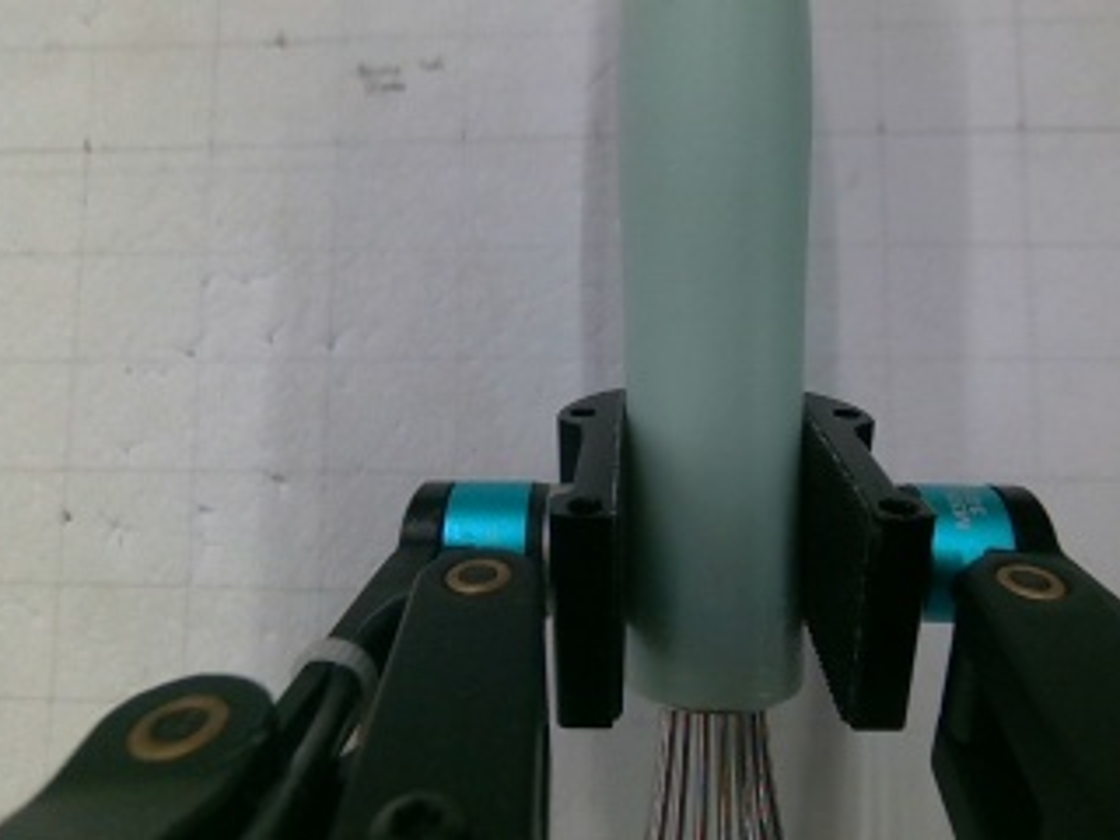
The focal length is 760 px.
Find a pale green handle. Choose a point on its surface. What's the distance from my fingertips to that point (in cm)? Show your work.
Where the fingertips would meet: pixel (698, 470), depth: about 11.4 cm
Pale green handle: pixel (712, 145), depth: about 8.2 cm
Ahead = object depth - fingertip depth = 8.2 - 11.4 = -3.2 cm
Right of the fingertips: about -0.1 cm
Down from the fingertips: about -3.7 cm
Straight-line distance = sqrt(ahead^2 + right^2 + down^2) = sqrt((-3.2)^2 + (-0.1)^2 + (-3.7)^2) = 4.9 cm
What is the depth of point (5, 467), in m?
0.136
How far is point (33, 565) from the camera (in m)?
0.134
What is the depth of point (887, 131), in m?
0.130
